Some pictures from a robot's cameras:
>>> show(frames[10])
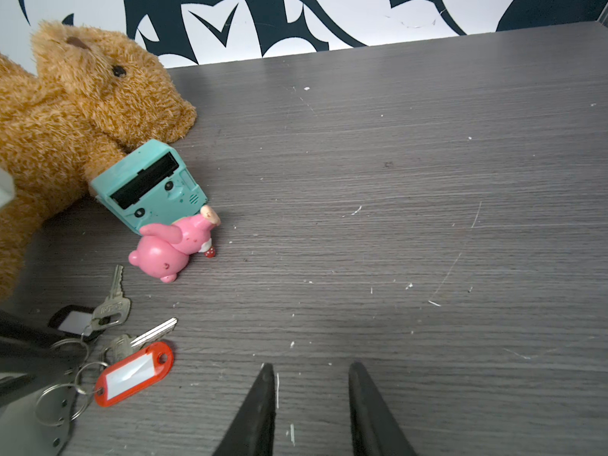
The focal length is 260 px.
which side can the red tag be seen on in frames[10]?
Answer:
left
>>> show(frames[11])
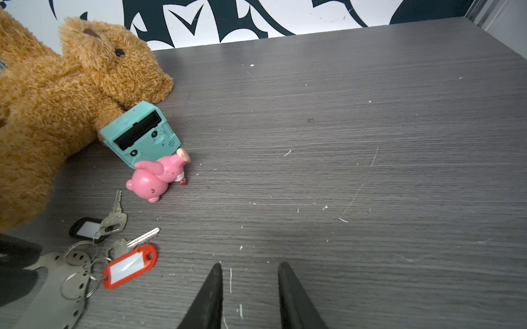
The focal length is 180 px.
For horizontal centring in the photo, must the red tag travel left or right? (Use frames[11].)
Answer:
right
